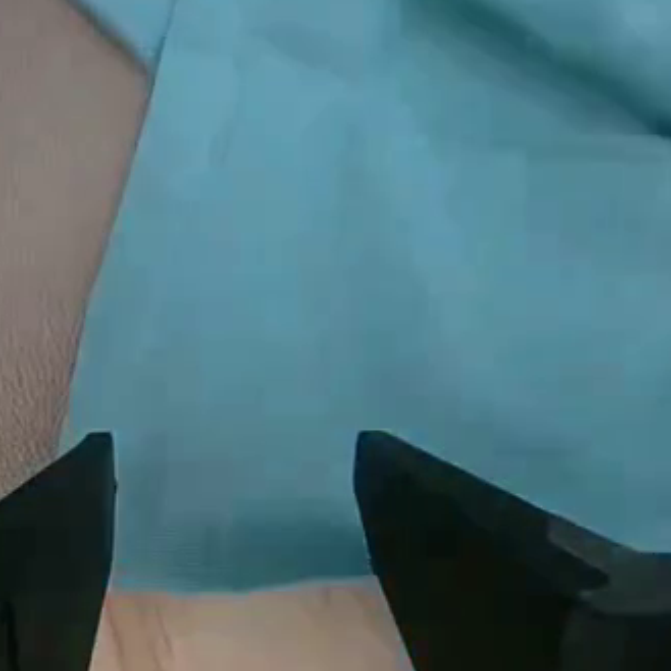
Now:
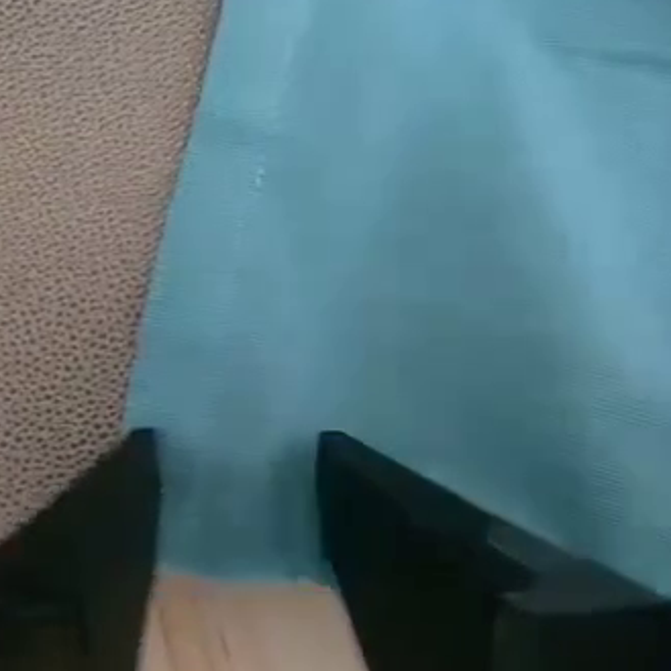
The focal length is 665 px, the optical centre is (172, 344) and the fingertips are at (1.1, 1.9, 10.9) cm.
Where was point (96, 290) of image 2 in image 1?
[36, 325]
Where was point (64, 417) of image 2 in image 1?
[8, 440]
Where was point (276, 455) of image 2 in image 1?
[203, 469]
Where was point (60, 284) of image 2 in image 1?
[7, 323]
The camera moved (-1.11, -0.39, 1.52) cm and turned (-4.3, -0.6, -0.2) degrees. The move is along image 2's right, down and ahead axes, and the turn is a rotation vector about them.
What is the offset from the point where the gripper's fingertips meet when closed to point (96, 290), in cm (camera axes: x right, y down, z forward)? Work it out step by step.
Match in image 1: (36, 325)
Lens distortion: small
With the camera's turn undone = (36, 325) rotated by (4.3, 0.6, 0.2) degrees = (43, 274)
Parallax in x = 43 − 96 = -53 px
Pixels from centre = 43 − 172 = -129 px
Depth = (focal length × move right − pixels from centre × move ahead) / parallax = (665 × (-1.11) − (-129) × 1.52) / (-53) = (-738.15 − (-196.08)) / (-53) = -542.07 / (-53) = 10.2 cm
Right of the camera = (x − centre x) × depth / focal length = (96 − 172) × 10.2 / 665 = -1.2 cm
Down from the camera = (y − centre y) × depth / focal length = (290 − 344) × 10.2 / 665 = -0.8 cm
From the fingertips = (right, down, depth) − fingertips = (-1.2, -0.8, 10.2) − (1.1, 1.9, 10.9) = (-2.3, -2.7, -0.7) cm
Between the fingers? no
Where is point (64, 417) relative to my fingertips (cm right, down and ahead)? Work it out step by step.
Match in image 1: (8, 440)
Lens distortion: small
With the camera's turn undone = (8, 440) rotated by (4.3, 0.6, 0.2) degrees = (16, 389)
Parallax in x = 16 − 64 = -48 px
Pixels from centre = 16 − 172 = -156 px
Depth = (focal length × move right − pixels from centre × move ahead) / parallax = (665 × (-1.11) − (-156) × 1.52) / (-48) = (-738.15 − (-237.12)) / (-48) = -501.03 / (-48) = 10.4 cm
Right of the camera = (x − centre x) × depth / focal length = (64 − 172) × 10.4 / 665 = -1.7 cm
Down from the camera = (y − centre y) × depth / focal length = (417 − 344) × 10.4 / 665 = 1.1 cm
From the fingertips = (right, down, depth) − fingertips = (-1.7, 1.1, 10.4) − (1.1, 1.9, 10.9) = (-2.8, -0.8, -0.5) cm
Between the fingers? maybe
